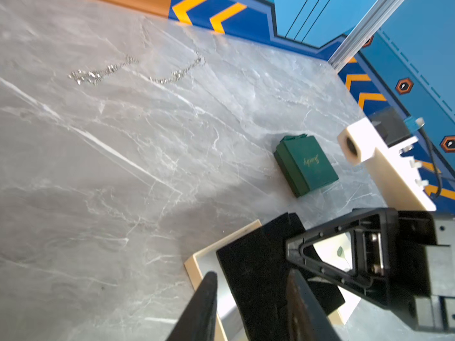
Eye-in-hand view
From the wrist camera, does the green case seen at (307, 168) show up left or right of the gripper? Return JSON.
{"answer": "right"}

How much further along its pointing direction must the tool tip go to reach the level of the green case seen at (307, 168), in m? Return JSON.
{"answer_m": 0.231}

